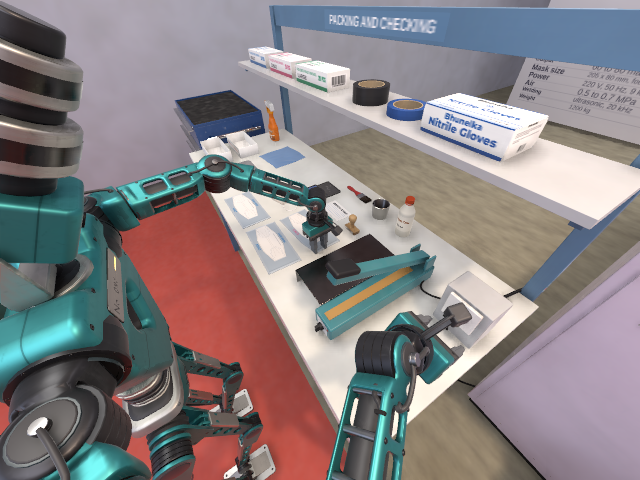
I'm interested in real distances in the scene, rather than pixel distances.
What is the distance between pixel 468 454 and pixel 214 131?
2.24 metres

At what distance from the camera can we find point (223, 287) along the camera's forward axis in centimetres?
189.3

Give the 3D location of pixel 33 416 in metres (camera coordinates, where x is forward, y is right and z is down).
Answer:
(0.255, -0.285, 0.176)

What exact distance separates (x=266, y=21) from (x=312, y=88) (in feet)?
7.36

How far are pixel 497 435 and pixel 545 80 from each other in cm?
463.6

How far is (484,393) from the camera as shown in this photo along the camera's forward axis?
3.805 ft

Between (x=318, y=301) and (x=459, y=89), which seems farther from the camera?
(x=459, y=89)

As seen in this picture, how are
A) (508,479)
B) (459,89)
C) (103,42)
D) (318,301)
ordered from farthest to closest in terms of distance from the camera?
(459,89) > (103,42) > (508,479) > (318,301)

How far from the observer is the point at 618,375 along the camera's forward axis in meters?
0.68

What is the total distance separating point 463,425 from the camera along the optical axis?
124.5 centimetres

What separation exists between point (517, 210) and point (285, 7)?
8.119 ft

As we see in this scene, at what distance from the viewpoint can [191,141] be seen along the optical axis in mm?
1848

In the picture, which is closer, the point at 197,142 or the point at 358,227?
the point at 358,227

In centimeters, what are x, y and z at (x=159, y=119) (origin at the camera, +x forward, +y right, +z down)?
(250.2, -156.8, -117.7)

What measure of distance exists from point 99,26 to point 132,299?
263.0 centimetres

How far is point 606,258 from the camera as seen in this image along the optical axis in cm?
194.9

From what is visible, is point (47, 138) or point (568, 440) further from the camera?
point (568, 440)

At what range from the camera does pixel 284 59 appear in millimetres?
1090

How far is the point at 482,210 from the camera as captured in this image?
2417 millimetres

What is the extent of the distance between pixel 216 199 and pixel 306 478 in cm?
131.7

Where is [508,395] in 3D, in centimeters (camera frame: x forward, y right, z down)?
(104.0, 76.6, 63.2)

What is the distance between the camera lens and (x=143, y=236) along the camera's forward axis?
7.669 feet

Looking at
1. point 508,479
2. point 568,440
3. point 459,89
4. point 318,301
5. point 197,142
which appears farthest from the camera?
point 459,89
